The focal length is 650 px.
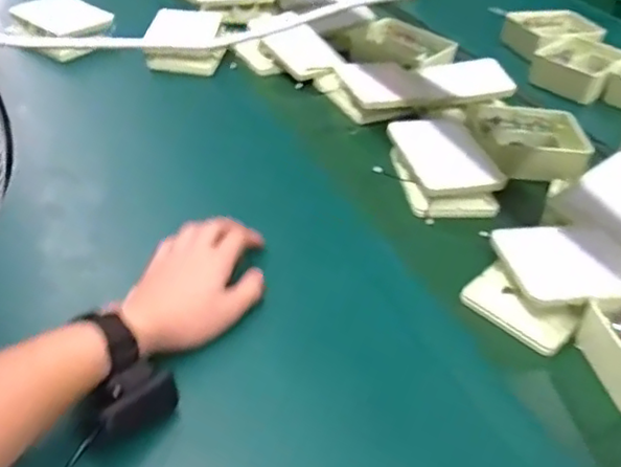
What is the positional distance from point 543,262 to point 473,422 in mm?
180

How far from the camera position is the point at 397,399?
55.5 cm

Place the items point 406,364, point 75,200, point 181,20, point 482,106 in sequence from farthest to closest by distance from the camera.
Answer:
point 181,20 > point 482,106 > point 75,200 > point 406,364

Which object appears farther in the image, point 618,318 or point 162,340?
point 618,318

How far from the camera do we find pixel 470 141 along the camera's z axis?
789mm

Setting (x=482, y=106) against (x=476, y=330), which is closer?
(x=476, y=330)

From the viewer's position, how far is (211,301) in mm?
552

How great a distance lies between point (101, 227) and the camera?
0.686m

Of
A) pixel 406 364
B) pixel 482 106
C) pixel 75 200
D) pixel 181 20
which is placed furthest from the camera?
pixel 181 20

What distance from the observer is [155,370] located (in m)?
0.489

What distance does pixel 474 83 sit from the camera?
921 millimetres

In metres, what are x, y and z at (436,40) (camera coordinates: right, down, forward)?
(0.205, -0.314, 1.059)

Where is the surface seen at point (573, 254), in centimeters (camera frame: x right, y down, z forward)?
(25.6, 2.1, 63.3)

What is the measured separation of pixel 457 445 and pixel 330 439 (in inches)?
4.00

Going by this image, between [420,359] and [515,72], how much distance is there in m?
0.632

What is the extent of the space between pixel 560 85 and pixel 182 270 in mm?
697

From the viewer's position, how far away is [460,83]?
0.925m

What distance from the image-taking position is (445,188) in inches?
28.72

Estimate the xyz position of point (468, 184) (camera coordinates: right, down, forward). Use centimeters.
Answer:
(18.0, -5.5, 73.7)

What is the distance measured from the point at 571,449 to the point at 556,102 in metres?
0.655

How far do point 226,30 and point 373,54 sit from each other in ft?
0.788

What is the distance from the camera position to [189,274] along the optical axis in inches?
22.16

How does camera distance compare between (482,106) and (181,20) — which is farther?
(181,20)
